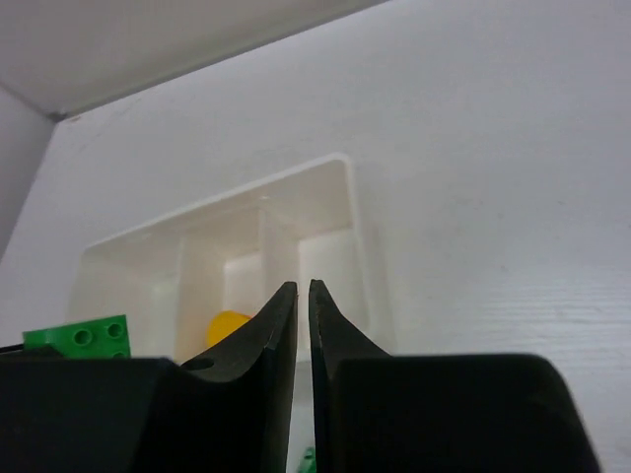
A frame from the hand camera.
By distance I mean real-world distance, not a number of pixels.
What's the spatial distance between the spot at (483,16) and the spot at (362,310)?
32.5cm

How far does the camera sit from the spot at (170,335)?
40.3cm

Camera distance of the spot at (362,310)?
32.3cm

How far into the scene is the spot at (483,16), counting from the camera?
39.5cm

